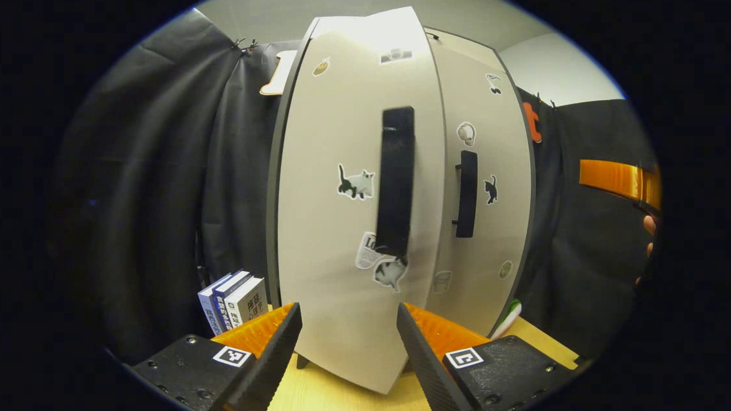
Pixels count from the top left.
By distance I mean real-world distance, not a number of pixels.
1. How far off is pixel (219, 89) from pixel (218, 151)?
~299 millimeters.
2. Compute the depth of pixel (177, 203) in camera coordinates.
~442 millimeters.
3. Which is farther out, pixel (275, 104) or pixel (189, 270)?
Pixel (275, 104).
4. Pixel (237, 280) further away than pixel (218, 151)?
No.
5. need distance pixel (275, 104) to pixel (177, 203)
~519 millimeters.
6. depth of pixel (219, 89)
~517 millimeters.
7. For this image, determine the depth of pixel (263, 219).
~674 millimeters.
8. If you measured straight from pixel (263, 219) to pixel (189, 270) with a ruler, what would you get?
~365 millimeters.
